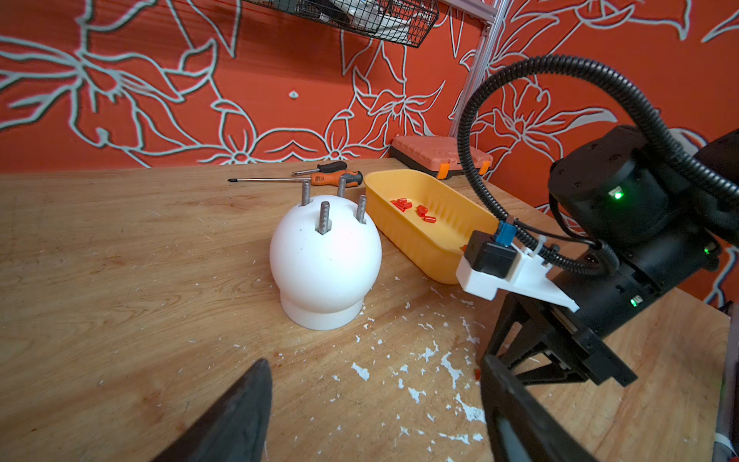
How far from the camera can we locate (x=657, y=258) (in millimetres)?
182

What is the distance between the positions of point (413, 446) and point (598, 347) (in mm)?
158

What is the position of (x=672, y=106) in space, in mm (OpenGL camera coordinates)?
(606, 222, -525)

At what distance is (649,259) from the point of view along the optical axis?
7.22 inches

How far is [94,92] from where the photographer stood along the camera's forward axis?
1.331 feet

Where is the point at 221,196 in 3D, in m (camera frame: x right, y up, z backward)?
(-0.257, 0.043, -0.435)

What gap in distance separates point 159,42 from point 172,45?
1.7cm

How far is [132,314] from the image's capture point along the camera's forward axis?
249 millimetres

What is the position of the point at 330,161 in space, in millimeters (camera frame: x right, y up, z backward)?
(-114, 151, -671)

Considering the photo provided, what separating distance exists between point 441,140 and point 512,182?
0.828 feet

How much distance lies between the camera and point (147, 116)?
0.45m

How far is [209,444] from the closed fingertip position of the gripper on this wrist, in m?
0.05

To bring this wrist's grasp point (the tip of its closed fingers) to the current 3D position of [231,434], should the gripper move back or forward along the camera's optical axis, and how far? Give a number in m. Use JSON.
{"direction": "back", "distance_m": 0.024}

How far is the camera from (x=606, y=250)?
178 mm

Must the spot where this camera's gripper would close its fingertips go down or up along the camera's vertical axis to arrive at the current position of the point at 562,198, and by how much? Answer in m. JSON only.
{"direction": "up", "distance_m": 0.067}

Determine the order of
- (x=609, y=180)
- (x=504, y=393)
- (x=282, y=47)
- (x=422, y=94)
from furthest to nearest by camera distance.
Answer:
(x=422, y=94), (x=282, y=47), (x=609, y=180), (x=504, y=393)

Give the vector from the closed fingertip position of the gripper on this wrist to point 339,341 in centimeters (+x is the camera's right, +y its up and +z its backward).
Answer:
(-3.6, -6.5, -17.4)

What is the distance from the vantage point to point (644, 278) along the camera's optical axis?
18.9cm

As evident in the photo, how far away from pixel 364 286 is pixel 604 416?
0.27 m

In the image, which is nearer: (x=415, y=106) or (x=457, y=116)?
(x=415, y=106)

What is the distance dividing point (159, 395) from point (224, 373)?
4.4 centimetres

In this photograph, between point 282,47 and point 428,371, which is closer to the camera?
point 428,371

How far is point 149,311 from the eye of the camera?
25.4 centimetres

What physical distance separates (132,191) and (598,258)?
0.58 metres

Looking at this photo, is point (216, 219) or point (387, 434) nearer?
point (387, 434)

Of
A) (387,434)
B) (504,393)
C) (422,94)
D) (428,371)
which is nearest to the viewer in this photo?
(504,393)

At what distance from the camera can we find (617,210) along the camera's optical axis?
16.9 centimetres
